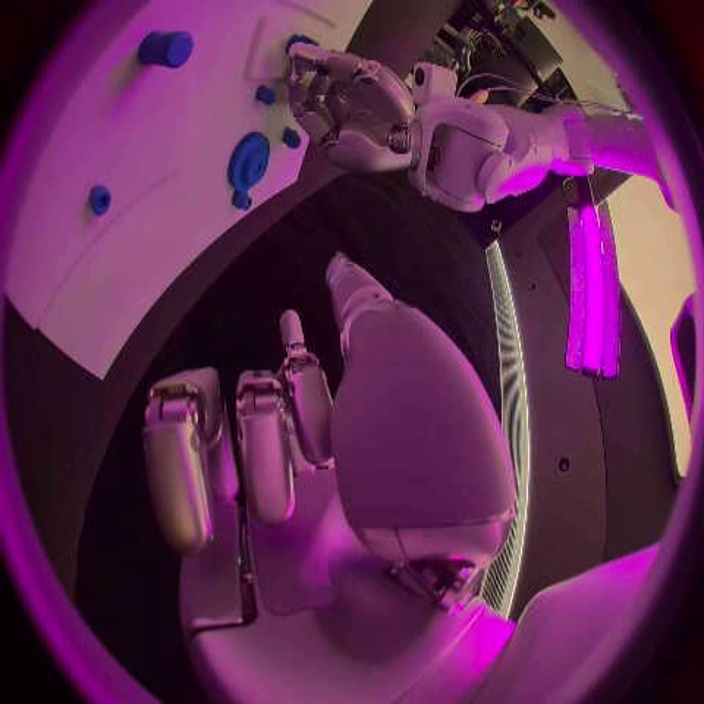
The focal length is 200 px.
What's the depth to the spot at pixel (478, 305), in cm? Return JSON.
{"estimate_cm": 146.5}
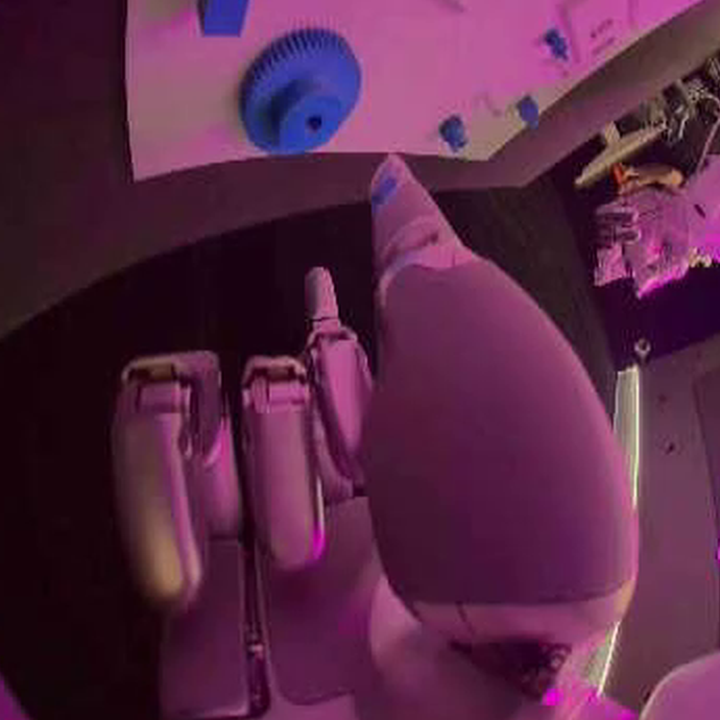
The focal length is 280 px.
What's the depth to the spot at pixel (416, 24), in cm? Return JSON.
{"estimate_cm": 9.8}
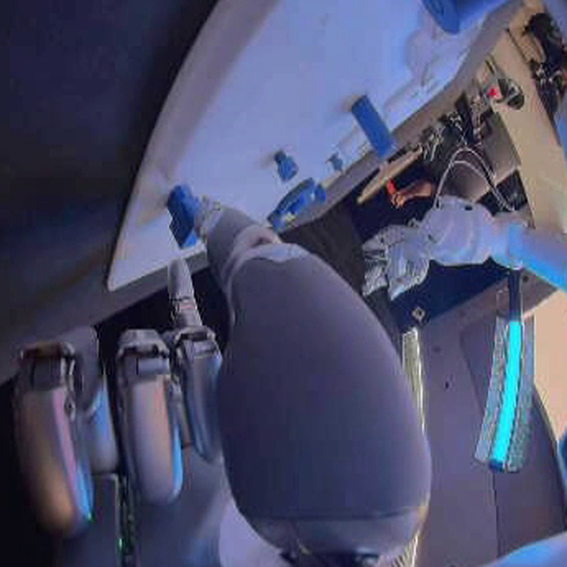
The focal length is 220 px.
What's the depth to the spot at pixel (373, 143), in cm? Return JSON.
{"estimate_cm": 14.4}
